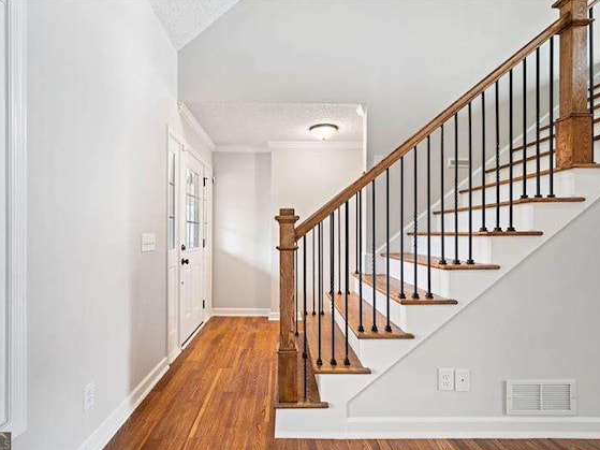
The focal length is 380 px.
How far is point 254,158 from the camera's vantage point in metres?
5.17

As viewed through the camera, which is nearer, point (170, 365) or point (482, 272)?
point (482, 272)

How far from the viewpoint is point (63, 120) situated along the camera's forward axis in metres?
1.68

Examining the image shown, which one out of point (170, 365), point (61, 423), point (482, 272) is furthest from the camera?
point (170, 365)

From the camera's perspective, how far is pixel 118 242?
7.28 feet

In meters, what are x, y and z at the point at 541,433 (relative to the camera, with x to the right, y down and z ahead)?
(1.35, 1.17, 2.15)

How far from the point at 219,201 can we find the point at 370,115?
8.36 ft

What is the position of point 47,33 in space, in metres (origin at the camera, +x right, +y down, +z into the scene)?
(-1.07, -0.81, 1.56)

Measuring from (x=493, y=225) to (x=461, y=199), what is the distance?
3.22 ft

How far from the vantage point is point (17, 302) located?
1.35 meters

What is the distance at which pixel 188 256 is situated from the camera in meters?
3.97

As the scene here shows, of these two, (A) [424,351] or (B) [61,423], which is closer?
(B) [61,423]

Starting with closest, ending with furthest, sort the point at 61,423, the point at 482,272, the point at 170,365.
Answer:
the point at 61,423, the point at 482,272, the point at 170,365

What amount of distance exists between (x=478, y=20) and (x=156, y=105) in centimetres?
290

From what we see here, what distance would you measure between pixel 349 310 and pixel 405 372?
2.06ft

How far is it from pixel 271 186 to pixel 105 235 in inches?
120

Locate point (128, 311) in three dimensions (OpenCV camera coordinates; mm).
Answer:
(-1098, 555, 2366)

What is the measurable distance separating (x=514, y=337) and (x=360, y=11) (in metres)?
2.91

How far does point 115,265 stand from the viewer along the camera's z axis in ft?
7.14

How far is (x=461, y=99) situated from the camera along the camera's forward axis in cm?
218

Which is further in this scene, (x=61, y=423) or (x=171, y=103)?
(x=171, y=103)

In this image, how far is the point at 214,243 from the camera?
517 cm

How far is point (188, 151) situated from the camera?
389 cm
